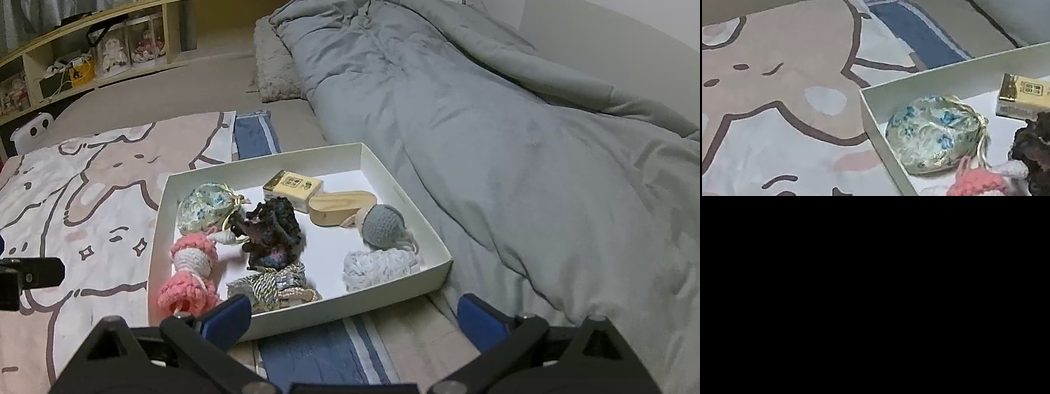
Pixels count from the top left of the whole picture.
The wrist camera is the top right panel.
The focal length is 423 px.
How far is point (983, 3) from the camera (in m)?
0.657
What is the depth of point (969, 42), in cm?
61.4
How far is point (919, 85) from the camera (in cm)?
44.1
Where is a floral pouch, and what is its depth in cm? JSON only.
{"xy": [937, 135], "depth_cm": 39.0}
